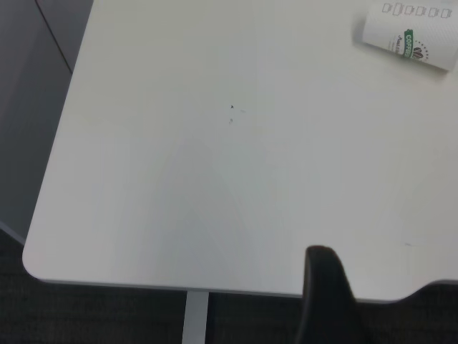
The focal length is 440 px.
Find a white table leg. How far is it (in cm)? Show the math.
Position in the image: (195, 326)
Edge pixels: (185, 316), (206, 319)
Span in pixels = sqrt((206 - 185)**2 + (319 - 316)**2) = 21 px
True span ~ 5.7 cm
Depth = focal length * true span / span in pixels = 440 * 5.7 / 21 = 119.4 cm
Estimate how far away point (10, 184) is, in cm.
87.5
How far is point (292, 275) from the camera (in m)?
0.466
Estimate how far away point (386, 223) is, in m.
0.489
